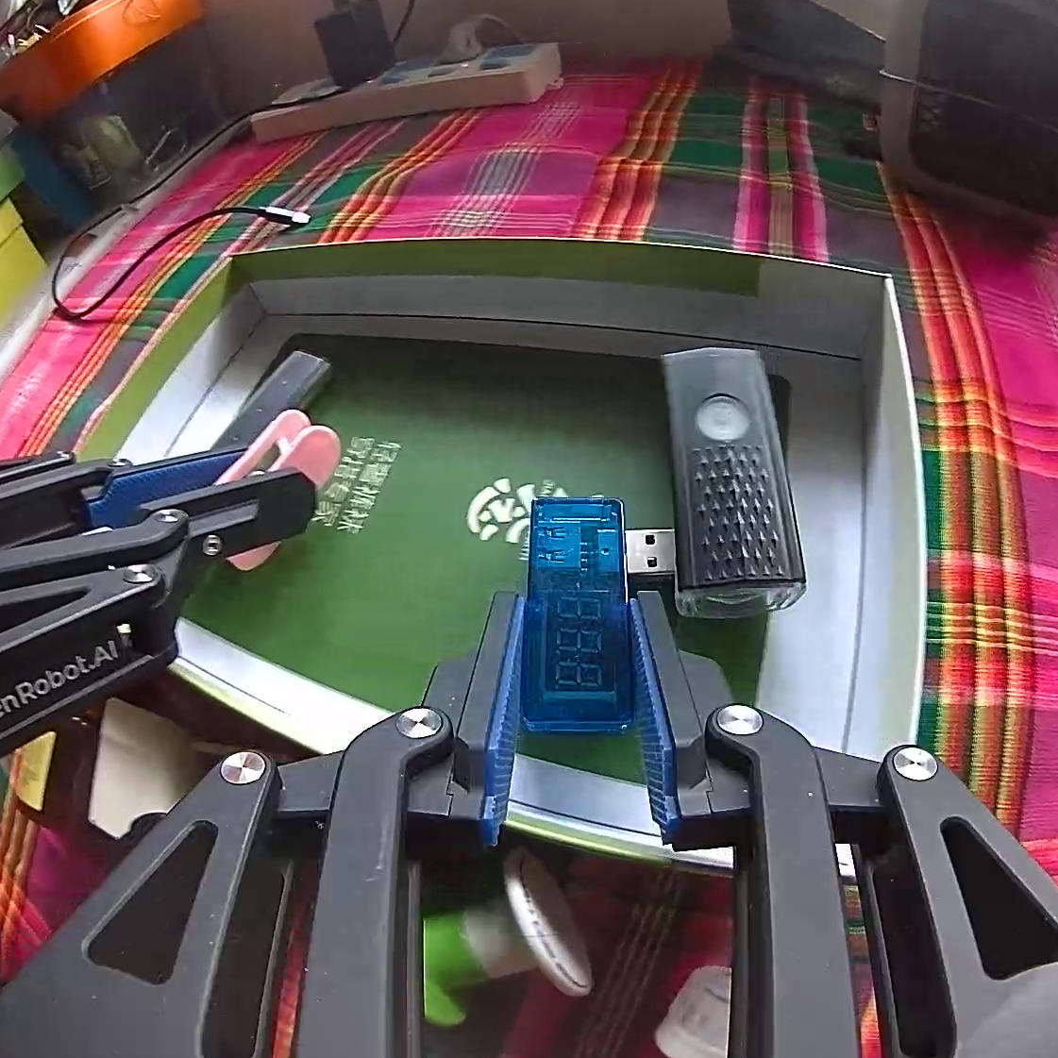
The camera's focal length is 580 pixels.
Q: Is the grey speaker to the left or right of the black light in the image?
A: right
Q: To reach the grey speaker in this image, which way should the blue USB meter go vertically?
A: up
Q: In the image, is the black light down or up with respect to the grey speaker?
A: down
